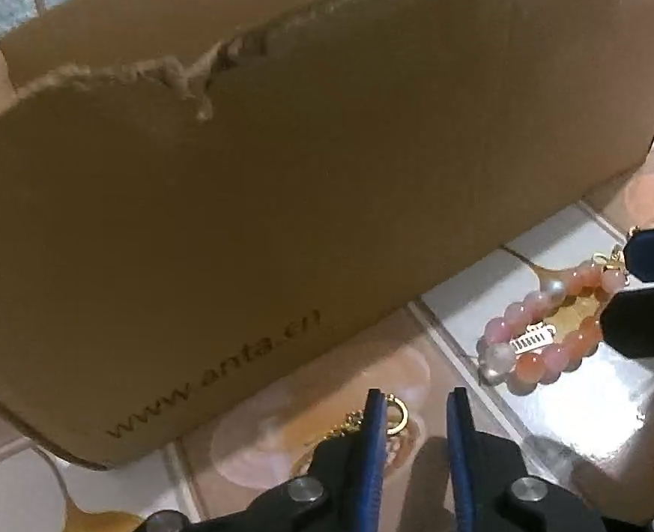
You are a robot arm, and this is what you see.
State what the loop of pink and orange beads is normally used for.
Wearing as jewellery
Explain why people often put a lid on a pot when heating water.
A lid keeps the heat in, so the water boils faster.
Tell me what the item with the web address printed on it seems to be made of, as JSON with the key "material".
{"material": "cardboard"}
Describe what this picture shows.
A gripper is over a patterned tiled floor with a large brown box, a pink and orange beaded bracelet held by dark jaws at the right, and a gold-coloured chain with a ring near the bottom.
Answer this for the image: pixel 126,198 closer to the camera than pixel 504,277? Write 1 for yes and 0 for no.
1
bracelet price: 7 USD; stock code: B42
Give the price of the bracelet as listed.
7 USD
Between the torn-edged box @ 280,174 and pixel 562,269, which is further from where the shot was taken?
Pixel 562,269
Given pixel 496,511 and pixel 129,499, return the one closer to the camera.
Pixel 496,511
